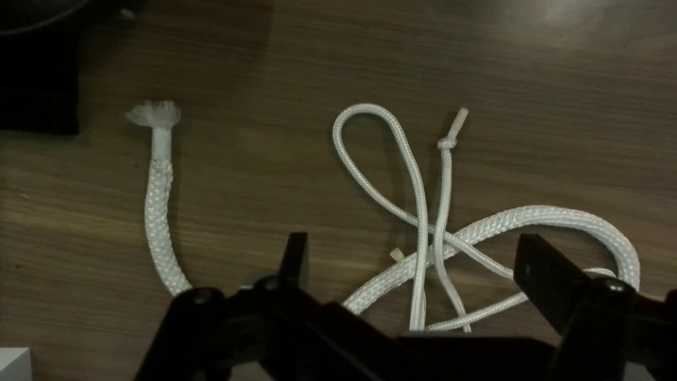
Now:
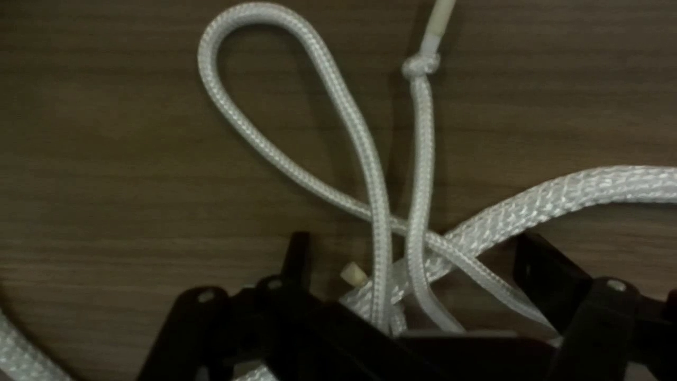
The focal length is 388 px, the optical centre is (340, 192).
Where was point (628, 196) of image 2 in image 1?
[546, 221]
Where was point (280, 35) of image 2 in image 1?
[377, 119]
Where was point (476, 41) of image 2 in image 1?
[475, 134]
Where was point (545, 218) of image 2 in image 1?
[504, 229]
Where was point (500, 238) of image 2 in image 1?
[481, 238]
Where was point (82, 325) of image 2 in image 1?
[224, 274]
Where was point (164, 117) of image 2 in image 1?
[305, 154]
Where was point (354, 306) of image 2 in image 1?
[398, 271]
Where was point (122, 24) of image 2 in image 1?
[293, 103]
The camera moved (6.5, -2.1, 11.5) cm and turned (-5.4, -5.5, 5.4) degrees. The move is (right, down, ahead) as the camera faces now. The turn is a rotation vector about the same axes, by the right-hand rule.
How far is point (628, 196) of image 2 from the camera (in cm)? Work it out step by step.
Match in image 1: (546, 221)
Lens distortion: small
Corrected for the turn = (546, 221) rotated by (5.4, 5.5, -5.4) degrees = (597, 163)
Parallax in y = 163 - 196 = -33 px
Pixels from centre = 163 - 192 = -29 px
Depth = (focal length * move down - pixels from centre * move ahead) / parallax = (388 * (-2.1) - (-29) * 11.5) / (-33) = (-814.8 - (-333.5)) / (-33) = -481.3 / (-33) = 14.6 cm
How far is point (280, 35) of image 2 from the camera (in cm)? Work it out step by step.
Match in image 1: (377, 119)
Lens distortion: small
Corrected for the turn = (377, 119) rotated by (5.4, 5.5, -5.4) degrees = (407, 74)
Parallax in x = 407 - 280 = 127 px
Pixels from centre = 407 - 340 = 67 px
Depth = (focal length * move right - pixels from centre * move ahead) / parallax = (388 * 6.5 - 67 * 11.5) / 127 = (2522 - 770.5) / 127 = 1751.5 / 127 = 13.8 cm
